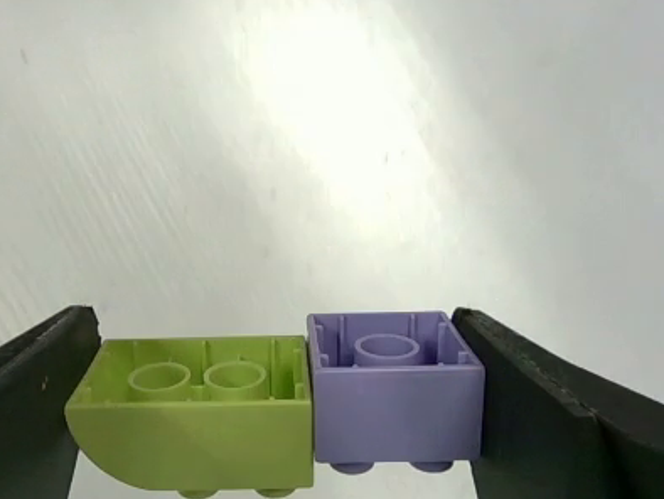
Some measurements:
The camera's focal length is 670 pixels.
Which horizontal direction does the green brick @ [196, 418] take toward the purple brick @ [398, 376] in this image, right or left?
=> Right.
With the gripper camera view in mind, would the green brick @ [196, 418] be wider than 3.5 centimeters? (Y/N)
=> Y.
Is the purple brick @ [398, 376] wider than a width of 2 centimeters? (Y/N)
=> Y.
